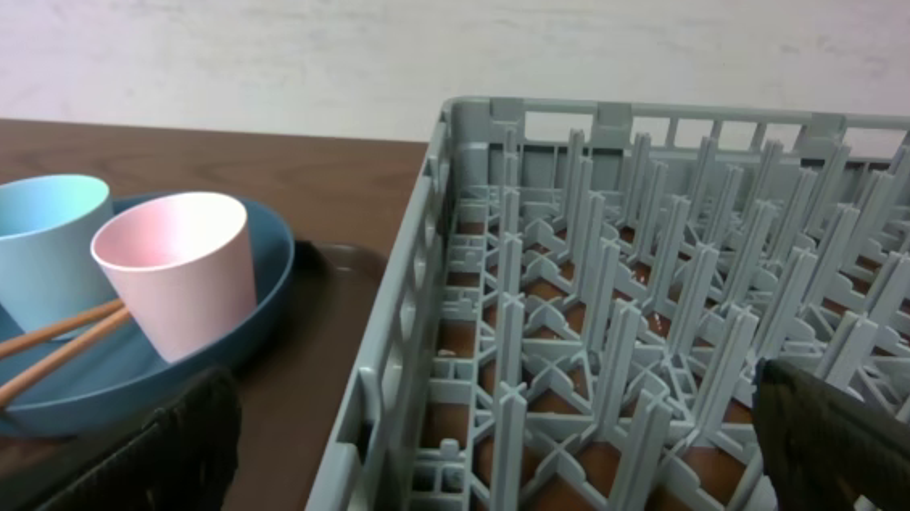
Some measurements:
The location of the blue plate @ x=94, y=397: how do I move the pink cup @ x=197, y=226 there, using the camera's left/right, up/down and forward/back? 0.2 inches left, 3.0 inches down, 3.0 inches back.
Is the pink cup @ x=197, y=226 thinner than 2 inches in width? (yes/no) No.
